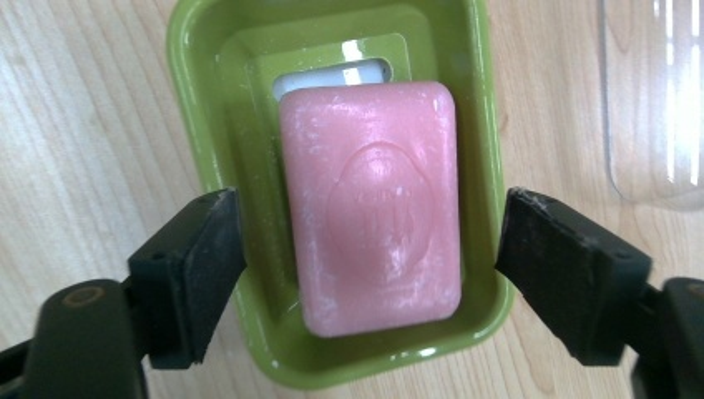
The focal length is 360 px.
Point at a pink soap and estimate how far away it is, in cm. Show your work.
Pixel: (367, 133)
Edge pixels: (365, 84), (382, 328)
Apparent span = √((382 − 365)² + (328 − 84)²) = 245 px
True span ≈ 7.0 cm
Distance from the camera = focal length × true span / apparent span = 360 × 7.0 / 245 = 10.3 cm
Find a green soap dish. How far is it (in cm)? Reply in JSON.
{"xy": [243, 42], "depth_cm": 11.2}
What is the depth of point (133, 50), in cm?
12.7
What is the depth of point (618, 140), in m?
0.16
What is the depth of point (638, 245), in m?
0.17
